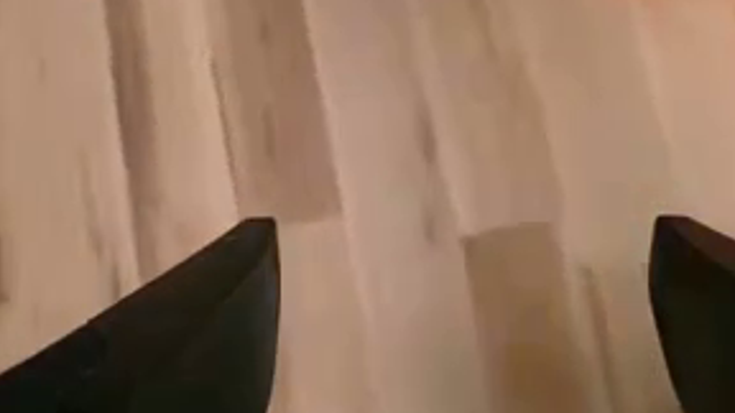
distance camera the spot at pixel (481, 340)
Approximately 33.0 centimetres.

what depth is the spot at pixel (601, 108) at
Approximately 33.4 centimetres.

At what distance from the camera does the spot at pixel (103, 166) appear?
Approximately 35.4 centimetres.

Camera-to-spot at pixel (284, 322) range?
Approximately 34.0 centimetres.

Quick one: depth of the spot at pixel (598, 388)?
Approximately 32.3 centimetres.

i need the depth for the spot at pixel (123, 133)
Approximately 35.5 centimetres.

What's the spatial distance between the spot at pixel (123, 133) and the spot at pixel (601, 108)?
Approximately 20.1 centimetres.

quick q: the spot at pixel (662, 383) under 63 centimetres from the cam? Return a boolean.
True

